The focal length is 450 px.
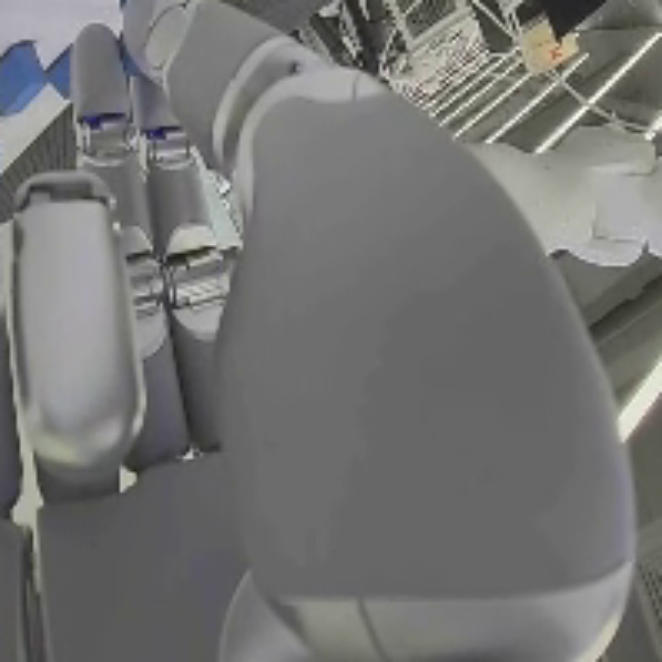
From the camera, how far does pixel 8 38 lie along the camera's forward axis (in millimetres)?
123

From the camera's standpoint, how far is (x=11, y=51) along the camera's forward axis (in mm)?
130

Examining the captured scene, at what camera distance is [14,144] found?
8.76 inches

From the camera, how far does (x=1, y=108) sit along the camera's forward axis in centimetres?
13.7

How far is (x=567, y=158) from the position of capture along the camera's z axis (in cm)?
41.3

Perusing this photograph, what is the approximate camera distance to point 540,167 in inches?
15.65
